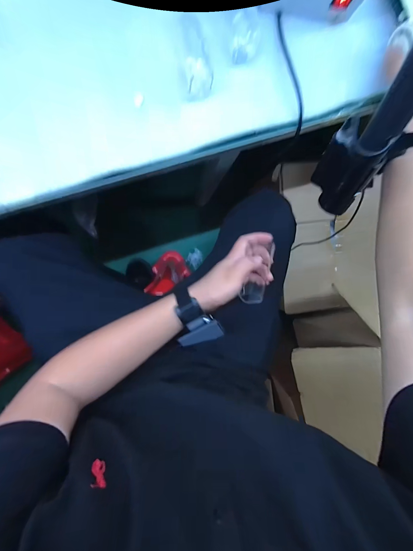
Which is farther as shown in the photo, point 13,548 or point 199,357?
point 199,357

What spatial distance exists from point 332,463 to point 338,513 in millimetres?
40

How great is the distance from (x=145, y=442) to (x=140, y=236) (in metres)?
1.183

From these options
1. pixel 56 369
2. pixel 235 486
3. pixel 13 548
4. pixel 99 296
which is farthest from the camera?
pixel 99 296

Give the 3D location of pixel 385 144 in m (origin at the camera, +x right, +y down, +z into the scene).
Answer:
(0.158, -0.116, 0.222)

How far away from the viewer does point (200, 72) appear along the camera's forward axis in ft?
1.046

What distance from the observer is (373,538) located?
0.176m

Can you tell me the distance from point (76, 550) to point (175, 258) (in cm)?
96.7

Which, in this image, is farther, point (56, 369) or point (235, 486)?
point (56, 369)

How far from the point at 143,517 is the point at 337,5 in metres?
0.609

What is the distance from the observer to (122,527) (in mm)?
187

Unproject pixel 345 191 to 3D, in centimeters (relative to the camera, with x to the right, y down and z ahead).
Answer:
(15.3, -9.3, 27.6)

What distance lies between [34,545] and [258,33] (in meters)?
0.548

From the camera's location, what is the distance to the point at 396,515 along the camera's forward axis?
18.4cm

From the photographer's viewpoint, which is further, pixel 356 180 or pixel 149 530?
pixel 356 180

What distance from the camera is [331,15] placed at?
14.42 inches

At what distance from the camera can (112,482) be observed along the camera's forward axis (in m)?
0.218

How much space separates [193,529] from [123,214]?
1.224m

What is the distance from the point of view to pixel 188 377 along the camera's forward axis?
411 mm

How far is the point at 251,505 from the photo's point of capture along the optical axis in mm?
210

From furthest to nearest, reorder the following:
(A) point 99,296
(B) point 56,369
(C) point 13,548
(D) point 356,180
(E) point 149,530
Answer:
1. (A) point 99,296
2. (B) point 56,369
3. (D) point 356,180
4. (E) point 149,530
5. (C) point 13,548

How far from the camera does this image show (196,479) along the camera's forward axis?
0.229 meters

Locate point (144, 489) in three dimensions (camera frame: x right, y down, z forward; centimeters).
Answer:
(-5.4, 18.4, 21.5)
